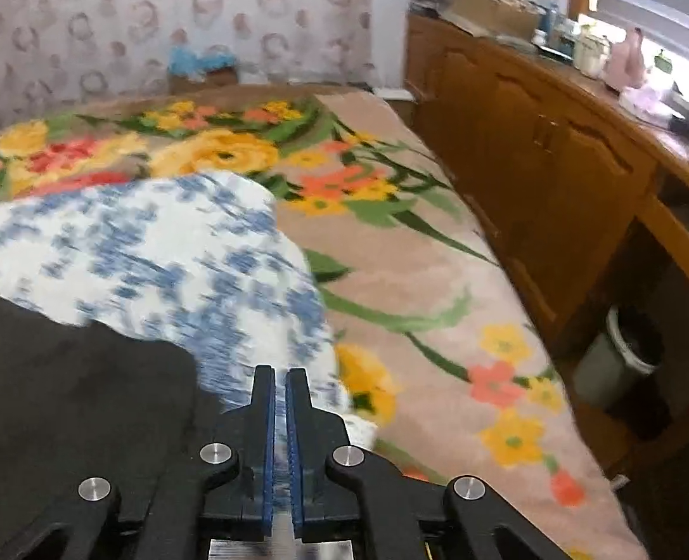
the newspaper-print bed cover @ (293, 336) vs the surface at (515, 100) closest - Not in the image.
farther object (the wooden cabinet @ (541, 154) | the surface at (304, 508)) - The wooden cabinet @ (541, 154).
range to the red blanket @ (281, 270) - Not found.
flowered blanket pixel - (414, 262)
